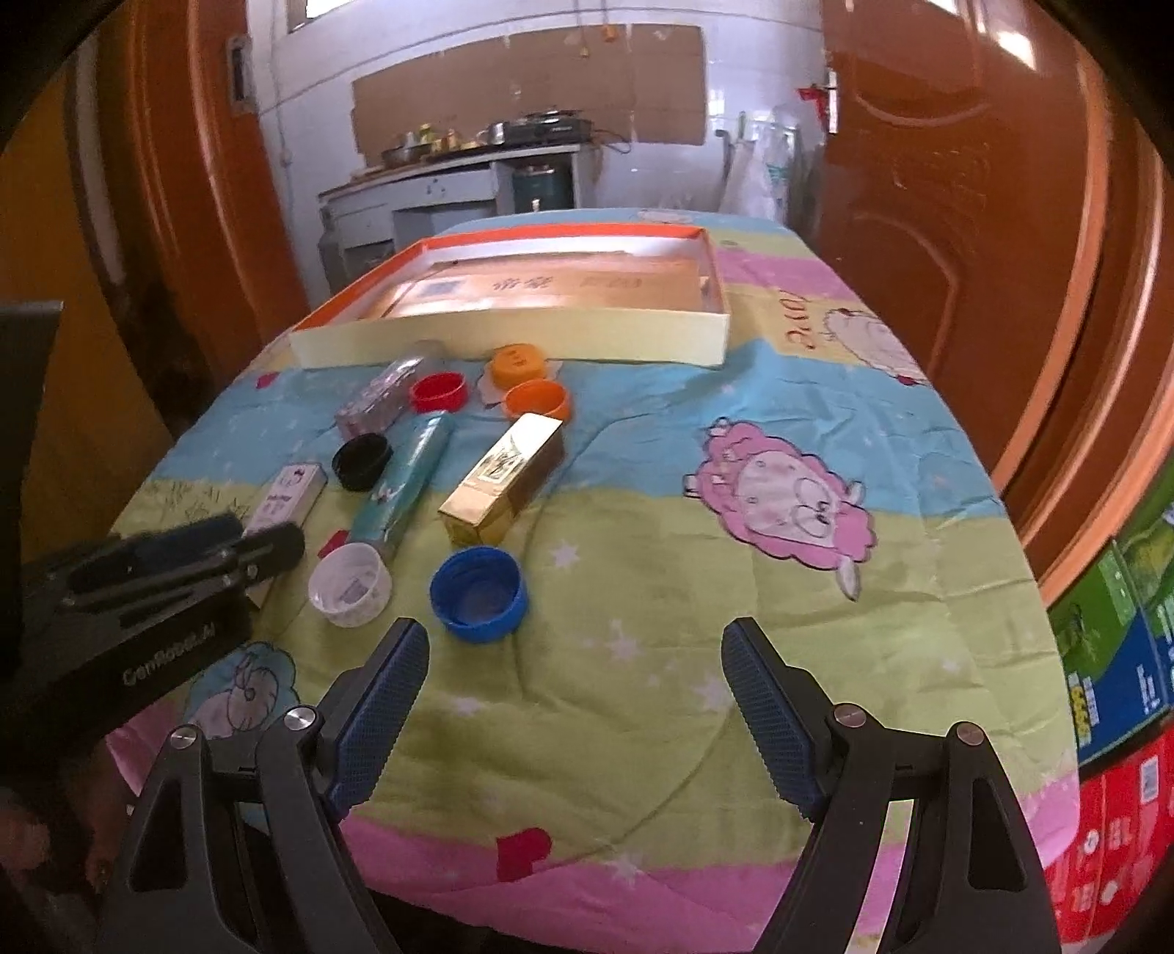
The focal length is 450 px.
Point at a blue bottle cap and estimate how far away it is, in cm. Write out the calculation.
Position in the image: (478, 597)
Edges: (432, 608), (523, 582)
Span in pixels = sqrt((523 - 432)^2 + (608 - 582)^2) = 95 px
True span: about 3.0 cm
Depth = focal length * true span / span in pixels = 450 * 3.0 / 95 = 14.2 cm
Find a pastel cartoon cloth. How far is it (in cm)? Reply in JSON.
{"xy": [577, 789], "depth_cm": 10.2}
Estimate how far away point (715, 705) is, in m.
0.115
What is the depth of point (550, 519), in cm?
16.7
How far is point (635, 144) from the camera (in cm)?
157.8
